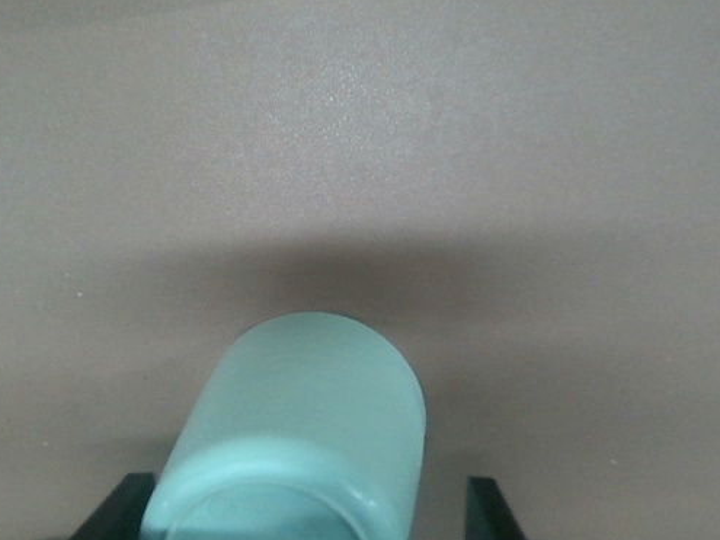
Estimate the real-world distance between point (x=213, y=240) and point (x=162, y=53).
[A] 0.114 meters
[B] 0.018 meters
[C] 0.061 meters
[D] 0.033 meters
Answer: [C] 0.061 meters
What's the as-the-crow-flies distance from point (x=351, y=395) to point (x=712, y=395)?
[A] 0.130 meters
[B] 0.194 meters
[C] 0.290 meters
Answer: [A] 0.130 meters
Measure the straight-line distance from point (x=633, y=383) to point (x=521, y=259).
[A] 0.118 meters
[B] 0.245 meters
[C] 0.057 meters
Answer: [C] 0.057 meters
Along the viewing direction, how far away is point (x=213, y=240)?
[A] 0.357 meters
[B] 0.686 meters
[C] 1.318 meters
[D] 0.186 meters
Answer: [D] 0.186 meters
please estimate depth for point (x=633, y=383)
[A] 0.321 meters
[B] 0.187 meters
Answer: [B] 0.187 meters
How much distance separates the camera from point (x=162, y=53)?
[A] 0.550 meters
[B] 0.179 meters
[C] 0.314 meters
Answer: [B] 0.179 meters
